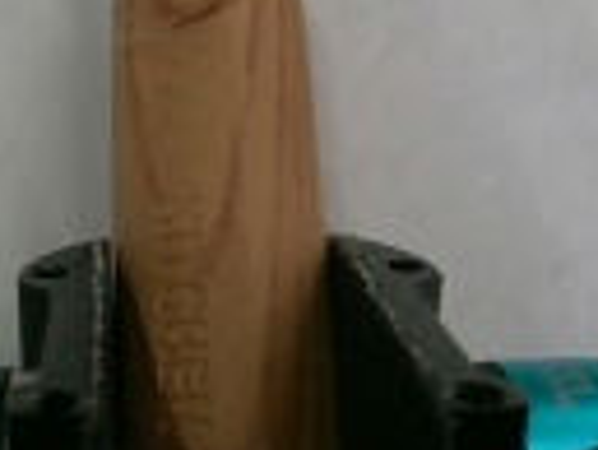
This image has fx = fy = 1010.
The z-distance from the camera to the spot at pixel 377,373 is 82 millimetres.
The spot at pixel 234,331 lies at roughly 87 millimetres from the camera.
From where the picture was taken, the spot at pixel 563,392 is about 79 millimetres away.
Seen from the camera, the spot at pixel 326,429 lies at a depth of 88 millimetres.
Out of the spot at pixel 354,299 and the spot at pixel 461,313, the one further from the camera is the spot at pixel 461,313.
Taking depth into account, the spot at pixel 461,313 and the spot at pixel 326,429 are 35 millimetres apart.
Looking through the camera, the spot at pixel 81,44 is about 124 millimetres away.
